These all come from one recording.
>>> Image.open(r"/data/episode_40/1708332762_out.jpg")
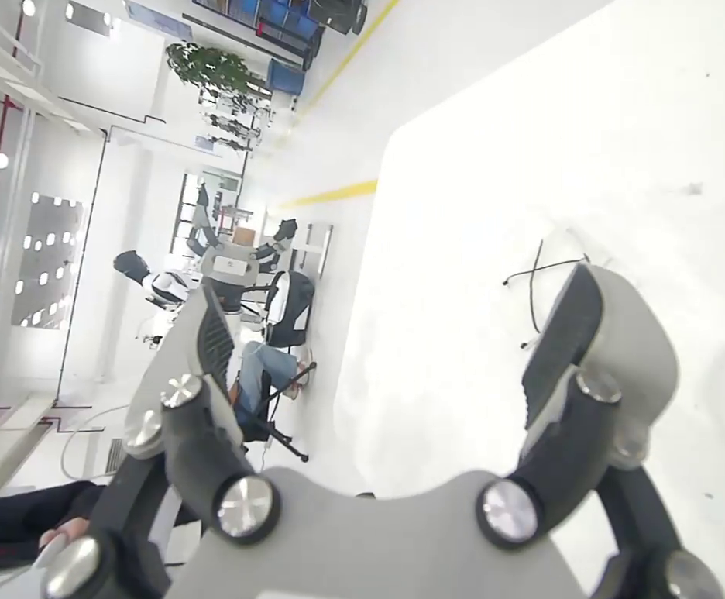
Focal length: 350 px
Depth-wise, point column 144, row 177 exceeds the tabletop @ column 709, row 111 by 579 centimeters.
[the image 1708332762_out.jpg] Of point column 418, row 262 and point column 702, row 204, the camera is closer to point column 702, row 204.
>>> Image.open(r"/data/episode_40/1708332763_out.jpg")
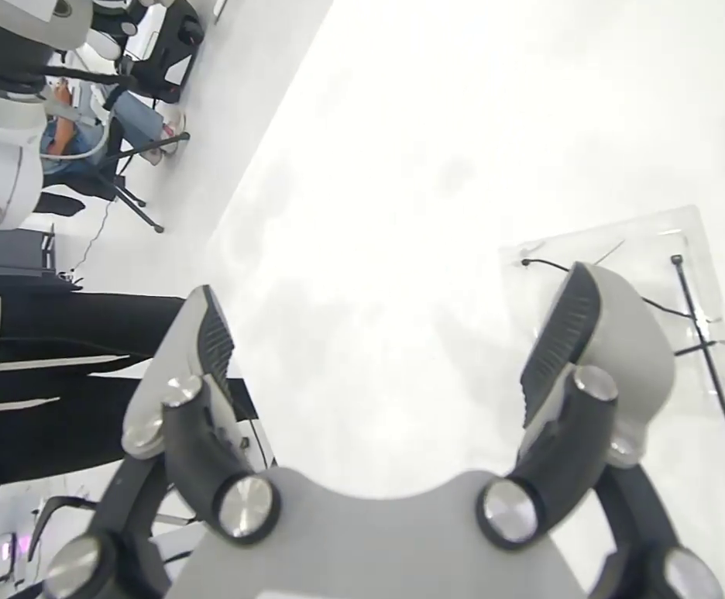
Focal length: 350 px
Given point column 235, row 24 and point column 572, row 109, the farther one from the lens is point column 235, row 24.
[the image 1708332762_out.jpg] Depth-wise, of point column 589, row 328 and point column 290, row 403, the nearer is point column 589, row 328.
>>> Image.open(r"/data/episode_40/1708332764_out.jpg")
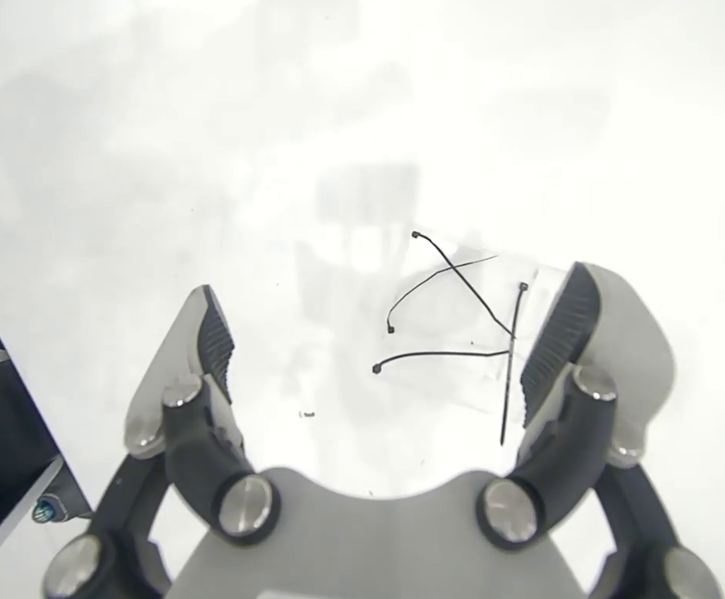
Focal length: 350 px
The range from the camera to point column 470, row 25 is 19 centimeters.
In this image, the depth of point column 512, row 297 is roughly 22 centimeters.
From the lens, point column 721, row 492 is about 23 centimeters away.
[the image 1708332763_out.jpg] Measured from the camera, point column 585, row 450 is 7 centimeters away.
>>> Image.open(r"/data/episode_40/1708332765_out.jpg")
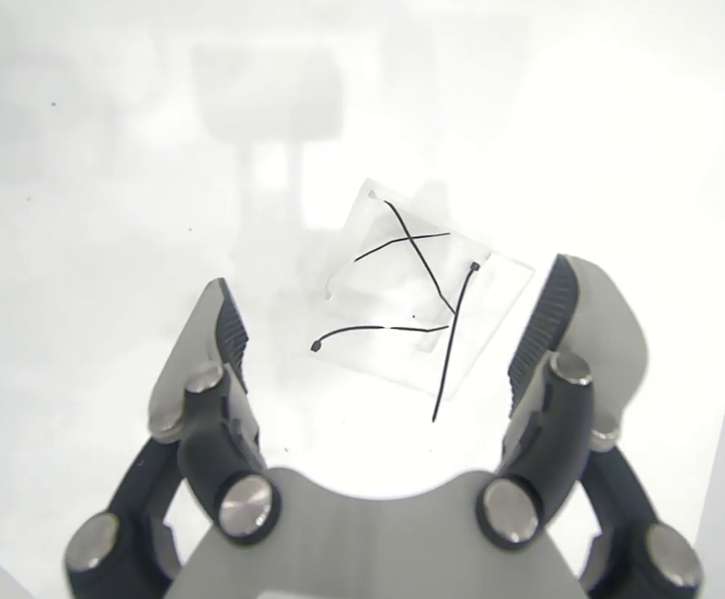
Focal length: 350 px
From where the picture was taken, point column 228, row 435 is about 8 centimeters away.
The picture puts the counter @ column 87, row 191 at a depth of 18 centimeters.
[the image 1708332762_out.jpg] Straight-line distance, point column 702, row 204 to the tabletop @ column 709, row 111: 6 centimeters.
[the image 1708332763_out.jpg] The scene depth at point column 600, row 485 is 8 centimeters.
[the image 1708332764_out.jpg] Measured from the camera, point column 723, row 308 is 21 centimeters away.
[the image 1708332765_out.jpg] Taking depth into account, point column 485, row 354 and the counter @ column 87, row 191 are 26 centimeters apart.
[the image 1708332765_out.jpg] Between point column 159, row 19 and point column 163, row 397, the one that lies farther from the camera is point column 159, row 19.
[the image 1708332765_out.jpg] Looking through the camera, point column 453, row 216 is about 20 centimeters away.
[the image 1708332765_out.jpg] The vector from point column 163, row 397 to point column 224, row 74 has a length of 15 centimeters.
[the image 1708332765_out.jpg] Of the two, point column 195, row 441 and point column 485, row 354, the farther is point column 485, row 354.
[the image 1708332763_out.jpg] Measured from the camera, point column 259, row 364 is 43 centimeters away.
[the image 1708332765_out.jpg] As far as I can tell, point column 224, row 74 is 16 centimeters from the camera.
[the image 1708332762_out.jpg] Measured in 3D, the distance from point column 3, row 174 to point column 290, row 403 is 568 centimeters.
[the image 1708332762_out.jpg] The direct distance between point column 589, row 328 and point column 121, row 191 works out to 737 centimeters.
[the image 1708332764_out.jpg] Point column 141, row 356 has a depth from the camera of 28 centimeters.
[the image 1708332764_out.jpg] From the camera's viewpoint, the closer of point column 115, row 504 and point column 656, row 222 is point column 115, row 504.
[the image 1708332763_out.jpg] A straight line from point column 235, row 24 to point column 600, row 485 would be 265 centimeters long.
